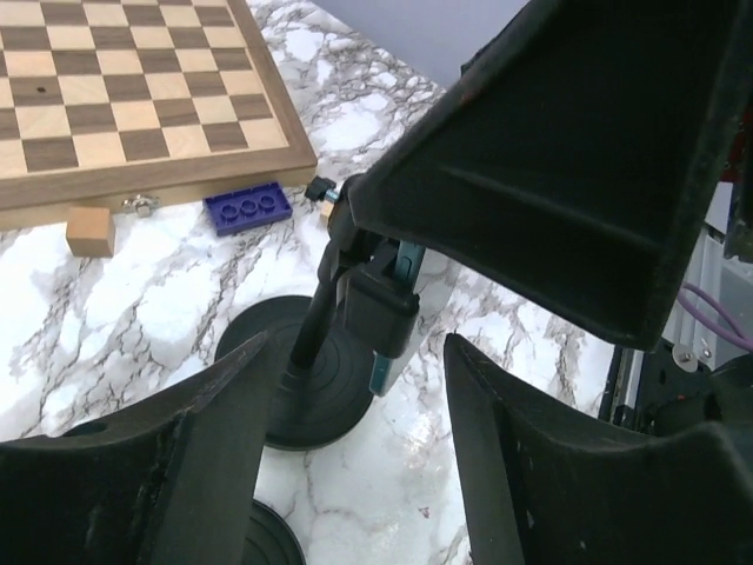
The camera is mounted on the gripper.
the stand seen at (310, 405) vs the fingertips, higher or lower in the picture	lower
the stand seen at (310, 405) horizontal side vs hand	left
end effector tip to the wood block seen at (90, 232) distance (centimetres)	25.0
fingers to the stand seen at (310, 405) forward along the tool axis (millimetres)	55
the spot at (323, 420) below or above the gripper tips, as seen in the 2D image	below
